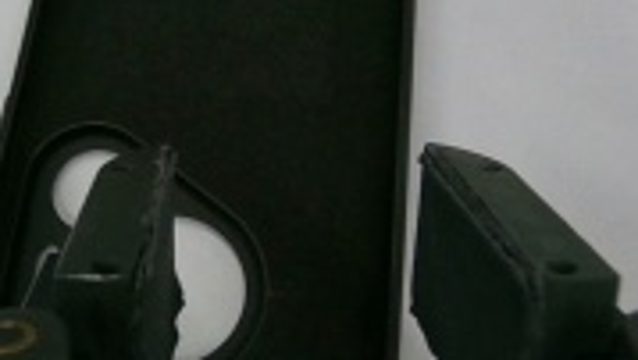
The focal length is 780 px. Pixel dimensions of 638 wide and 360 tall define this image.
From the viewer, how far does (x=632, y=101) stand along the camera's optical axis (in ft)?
0.557

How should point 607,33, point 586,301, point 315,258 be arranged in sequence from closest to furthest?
point 586,301 < point 315,258 < point 607,33

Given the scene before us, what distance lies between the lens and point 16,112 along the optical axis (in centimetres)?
15.6

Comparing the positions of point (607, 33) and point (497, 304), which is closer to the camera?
point (497, 304)

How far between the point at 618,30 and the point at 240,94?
0.083 meters

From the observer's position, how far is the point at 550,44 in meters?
0.172

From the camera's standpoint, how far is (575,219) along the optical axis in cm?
16.1

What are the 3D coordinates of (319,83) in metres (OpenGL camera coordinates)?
(0.000, 0.020, -0.163)

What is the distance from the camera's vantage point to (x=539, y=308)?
72 millimetres

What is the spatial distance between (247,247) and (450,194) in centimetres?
6.8

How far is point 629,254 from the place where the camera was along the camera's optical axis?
16.0 cm

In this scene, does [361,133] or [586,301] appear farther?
[361,133]

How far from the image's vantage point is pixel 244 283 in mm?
151

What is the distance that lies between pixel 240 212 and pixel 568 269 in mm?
89

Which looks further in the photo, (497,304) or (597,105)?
(597,105)

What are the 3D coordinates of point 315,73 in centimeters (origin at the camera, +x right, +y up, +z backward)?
(-0.1, 2.3, -16.4)

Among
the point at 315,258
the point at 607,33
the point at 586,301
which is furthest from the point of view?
the point at 607,33

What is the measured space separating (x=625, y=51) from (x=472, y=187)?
10.1 centimetres

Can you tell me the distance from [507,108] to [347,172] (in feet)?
0.122

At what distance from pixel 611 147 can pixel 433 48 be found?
42mm

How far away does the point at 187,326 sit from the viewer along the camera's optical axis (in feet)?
0.485

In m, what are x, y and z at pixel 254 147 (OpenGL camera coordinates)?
(-0.014, 0.007, -0.158)

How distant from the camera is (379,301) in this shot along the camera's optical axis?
0.151m
